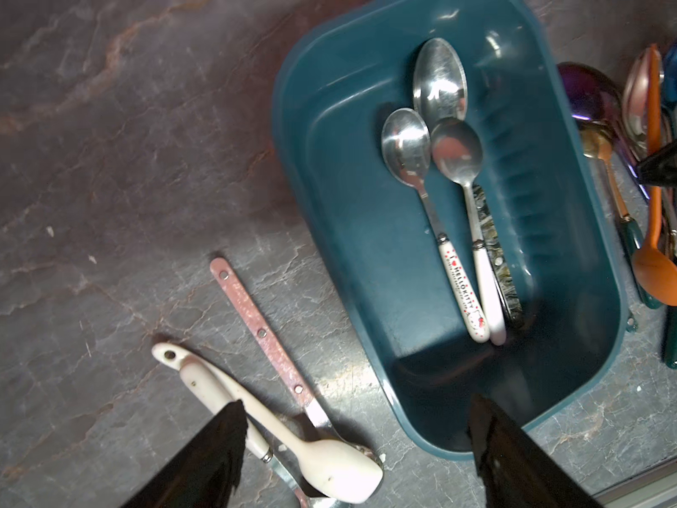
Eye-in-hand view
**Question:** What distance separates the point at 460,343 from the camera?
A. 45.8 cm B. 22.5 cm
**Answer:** B

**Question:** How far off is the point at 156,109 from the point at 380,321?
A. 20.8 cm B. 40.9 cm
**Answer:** A

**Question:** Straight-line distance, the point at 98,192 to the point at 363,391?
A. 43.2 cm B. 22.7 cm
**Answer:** B

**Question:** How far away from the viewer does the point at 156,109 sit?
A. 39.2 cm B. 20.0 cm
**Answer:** B

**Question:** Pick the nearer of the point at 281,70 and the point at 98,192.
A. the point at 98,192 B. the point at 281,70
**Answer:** B

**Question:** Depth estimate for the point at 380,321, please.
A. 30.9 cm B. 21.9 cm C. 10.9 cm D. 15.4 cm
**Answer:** B

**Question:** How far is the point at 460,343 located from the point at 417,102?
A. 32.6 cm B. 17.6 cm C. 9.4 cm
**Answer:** B

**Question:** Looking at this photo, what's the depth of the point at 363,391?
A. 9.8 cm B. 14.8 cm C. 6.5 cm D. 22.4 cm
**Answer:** D

